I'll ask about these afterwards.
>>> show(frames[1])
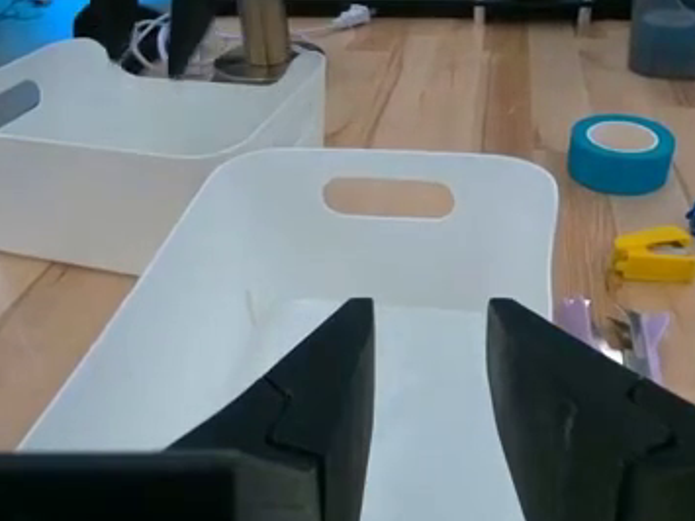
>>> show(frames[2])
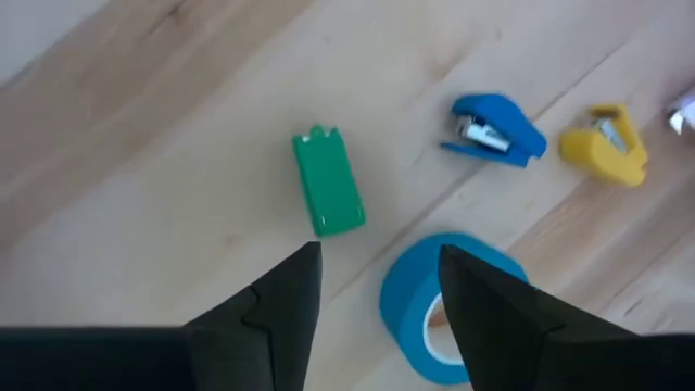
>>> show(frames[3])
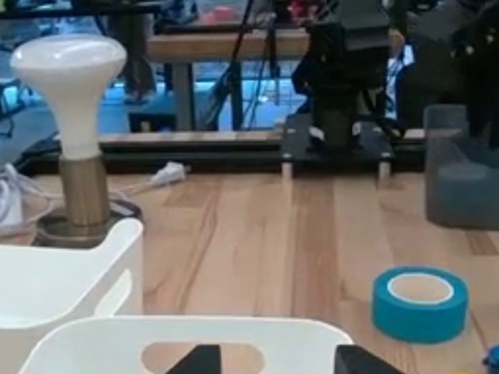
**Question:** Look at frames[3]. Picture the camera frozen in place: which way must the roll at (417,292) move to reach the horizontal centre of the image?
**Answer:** left

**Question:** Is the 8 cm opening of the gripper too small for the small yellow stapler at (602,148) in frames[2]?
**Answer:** nope

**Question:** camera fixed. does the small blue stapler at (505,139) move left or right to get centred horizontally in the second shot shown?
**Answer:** left

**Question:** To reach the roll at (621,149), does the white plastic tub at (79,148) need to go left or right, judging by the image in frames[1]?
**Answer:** right

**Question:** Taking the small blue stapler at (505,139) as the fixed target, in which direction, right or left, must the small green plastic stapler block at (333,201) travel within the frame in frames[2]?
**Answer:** right

